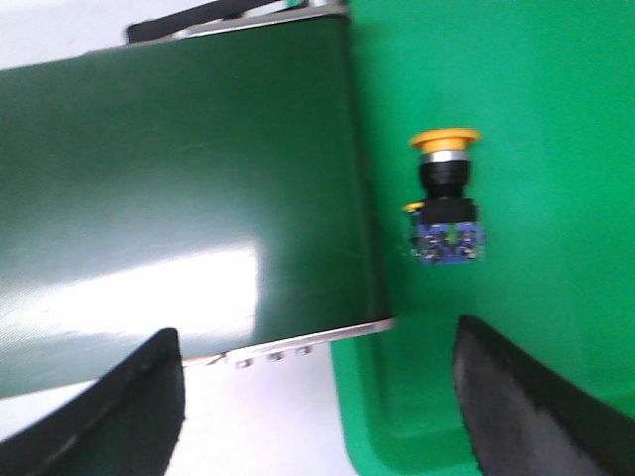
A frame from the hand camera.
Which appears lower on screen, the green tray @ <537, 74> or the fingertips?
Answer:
the fingertips
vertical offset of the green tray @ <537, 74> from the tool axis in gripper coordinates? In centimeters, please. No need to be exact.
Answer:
5 centimeters up
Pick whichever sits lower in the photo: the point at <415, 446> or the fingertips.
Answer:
the point at <415, 446>
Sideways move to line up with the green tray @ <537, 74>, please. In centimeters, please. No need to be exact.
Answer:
14 centimeters right
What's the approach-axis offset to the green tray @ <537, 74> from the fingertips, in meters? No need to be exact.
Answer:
about 0.23 meters
